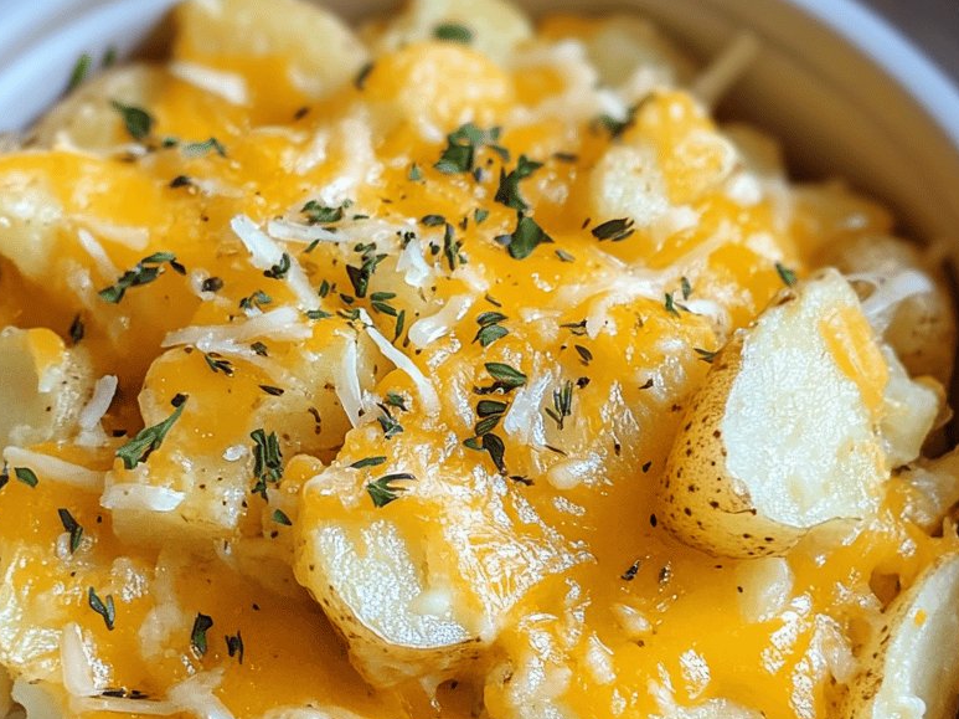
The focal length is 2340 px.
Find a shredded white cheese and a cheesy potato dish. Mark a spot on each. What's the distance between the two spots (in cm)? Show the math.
Shredded white cheese: pixel (55, 467), depth ≈ 29.6 cm
Cheesy potato dish: pixel (422, 493), depth ≈ 28.8 cm
Offset in the image plane ≈ 4.7 cm
Depth offset = 29.6 - 28.8 = 0.8 cm
Total distance = √(offset in the image plane² + depth offset²) = √(4.7² + 0.8²) = 4.8 cm
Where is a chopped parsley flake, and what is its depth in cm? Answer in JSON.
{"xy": [142, 275], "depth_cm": 30.6}
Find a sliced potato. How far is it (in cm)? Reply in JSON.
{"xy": [906, 698], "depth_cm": 29.3}
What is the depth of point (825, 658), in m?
0.297
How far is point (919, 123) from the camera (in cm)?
34.9
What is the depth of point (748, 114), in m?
0.379
